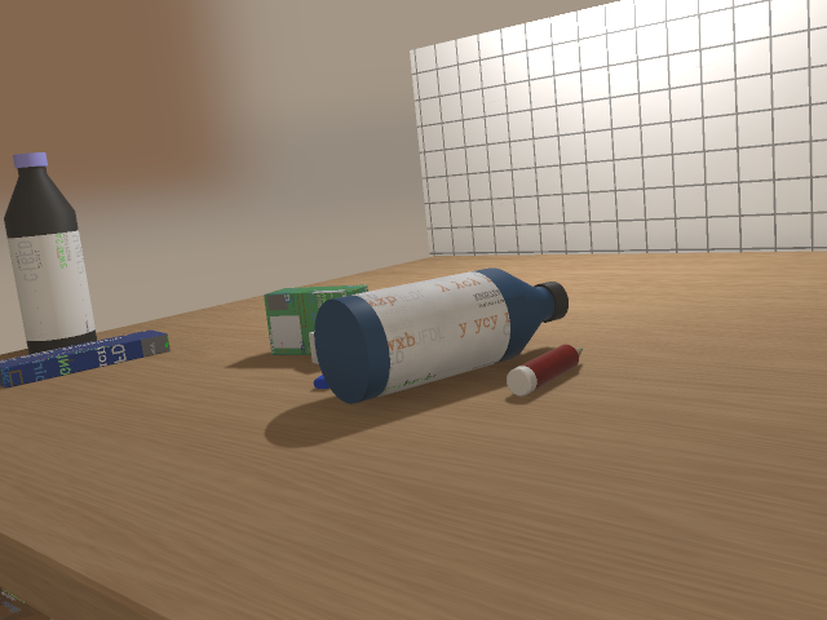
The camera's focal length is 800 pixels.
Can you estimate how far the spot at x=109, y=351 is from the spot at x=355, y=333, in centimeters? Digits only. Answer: 33
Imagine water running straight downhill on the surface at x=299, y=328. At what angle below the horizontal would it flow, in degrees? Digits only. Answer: 90
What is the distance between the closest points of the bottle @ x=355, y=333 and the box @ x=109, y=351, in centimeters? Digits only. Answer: 27
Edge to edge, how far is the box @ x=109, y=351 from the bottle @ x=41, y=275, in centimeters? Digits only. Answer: 7
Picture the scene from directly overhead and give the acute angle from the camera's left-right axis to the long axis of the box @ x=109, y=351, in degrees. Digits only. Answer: 40
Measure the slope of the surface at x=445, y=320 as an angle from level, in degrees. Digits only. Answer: 70
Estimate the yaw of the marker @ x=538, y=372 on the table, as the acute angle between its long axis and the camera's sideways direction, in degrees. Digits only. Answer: 53
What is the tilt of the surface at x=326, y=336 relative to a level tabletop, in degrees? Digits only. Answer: 90
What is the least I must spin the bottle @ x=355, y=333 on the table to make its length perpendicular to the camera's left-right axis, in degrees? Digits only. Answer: 55
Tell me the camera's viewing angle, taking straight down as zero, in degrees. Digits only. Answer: 80
